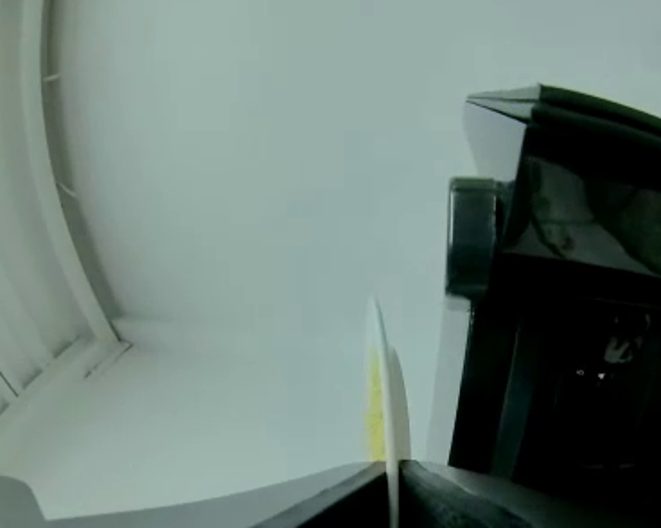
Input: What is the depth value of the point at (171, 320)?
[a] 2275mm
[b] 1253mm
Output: [b] 1253mm
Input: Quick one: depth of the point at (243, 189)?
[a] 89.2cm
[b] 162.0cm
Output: [a] 89.2cm
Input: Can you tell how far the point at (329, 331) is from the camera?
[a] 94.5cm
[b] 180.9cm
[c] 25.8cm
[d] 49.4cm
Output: [a] 94.5cm
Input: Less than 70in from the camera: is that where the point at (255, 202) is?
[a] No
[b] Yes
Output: [b] Yes
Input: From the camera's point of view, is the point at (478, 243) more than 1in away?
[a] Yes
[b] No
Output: [a] Yes
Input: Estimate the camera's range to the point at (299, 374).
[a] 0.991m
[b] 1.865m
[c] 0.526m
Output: [a] 0.991m
